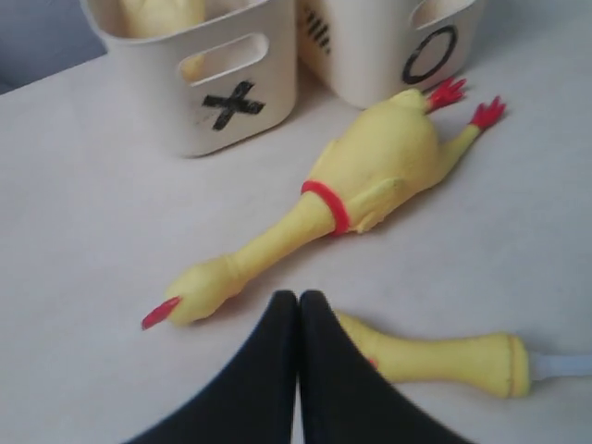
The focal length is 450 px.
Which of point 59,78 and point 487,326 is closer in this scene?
point 487,326

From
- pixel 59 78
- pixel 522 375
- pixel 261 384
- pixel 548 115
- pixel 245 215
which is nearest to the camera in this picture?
pixel 261 384

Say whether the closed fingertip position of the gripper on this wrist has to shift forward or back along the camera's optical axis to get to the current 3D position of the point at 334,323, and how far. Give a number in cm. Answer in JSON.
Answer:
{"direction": "back", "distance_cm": 2.3}

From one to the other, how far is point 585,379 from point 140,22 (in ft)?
1.656

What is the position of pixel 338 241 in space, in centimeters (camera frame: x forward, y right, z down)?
(39.5, 3.8, 3.6)

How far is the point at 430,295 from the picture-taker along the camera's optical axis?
35.9cm

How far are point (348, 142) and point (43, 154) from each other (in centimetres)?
33.8

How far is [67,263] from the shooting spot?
0.409 m

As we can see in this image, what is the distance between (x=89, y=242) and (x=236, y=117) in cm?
17.9

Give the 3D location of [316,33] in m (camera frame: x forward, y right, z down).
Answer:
(0.462, 0.022, -0.169)

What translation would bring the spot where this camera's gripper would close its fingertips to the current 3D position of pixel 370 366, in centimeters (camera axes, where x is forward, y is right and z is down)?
(-3.8, 1.2, -0.2)

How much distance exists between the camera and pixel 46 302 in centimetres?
38.8

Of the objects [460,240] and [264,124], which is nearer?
[460,240]

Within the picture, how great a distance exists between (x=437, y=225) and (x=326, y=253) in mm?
100

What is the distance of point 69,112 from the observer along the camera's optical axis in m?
0.535

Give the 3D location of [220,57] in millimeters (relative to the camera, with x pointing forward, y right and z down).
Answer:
(503, -81, -157)

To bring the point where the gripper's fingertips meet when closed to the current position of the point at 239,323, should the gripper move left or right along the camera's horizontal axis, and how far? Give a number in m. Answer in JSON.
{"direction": "left", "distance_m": 0.045}

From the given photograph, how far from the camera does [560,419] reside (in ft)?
0.983

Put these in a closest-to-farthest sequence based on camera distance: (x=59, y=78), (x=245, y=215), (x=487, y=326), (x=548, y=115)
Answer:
(x=487, y=326)
(x=245, y=215)
(x=548, y=115)
(x=59, y=78)

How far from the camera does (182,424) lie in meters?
0.062

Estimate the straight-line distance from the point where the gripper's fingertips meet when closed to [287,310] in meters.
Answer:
0.020

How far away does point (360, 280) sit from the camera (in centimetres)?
37.2

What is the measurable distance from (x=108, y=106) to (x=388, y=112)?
335 mm

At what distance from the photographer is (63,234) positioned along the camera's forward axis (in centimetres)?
42.9

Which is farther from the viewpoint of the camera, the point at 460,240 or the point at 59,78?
the point at 59,78

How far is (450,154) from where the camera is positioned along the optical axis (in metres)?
0.421

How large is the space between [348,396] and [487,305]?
1.035ft
